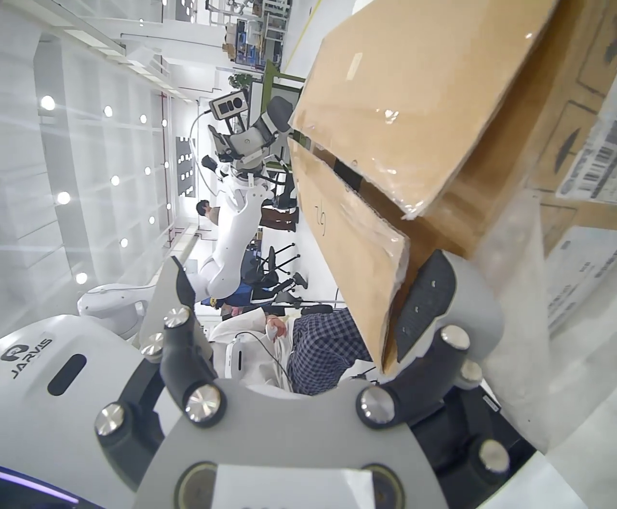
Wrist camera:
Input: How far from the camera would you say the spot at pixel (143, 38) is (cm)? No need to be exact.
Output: 439 cm.
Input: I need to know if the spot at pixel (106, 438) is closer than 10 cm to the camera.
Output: Yes.
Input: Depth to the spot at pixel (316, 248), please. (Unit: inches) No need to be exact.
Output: 108 in.
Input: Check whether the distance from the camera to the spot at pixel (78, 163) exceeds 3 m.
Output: Yes.
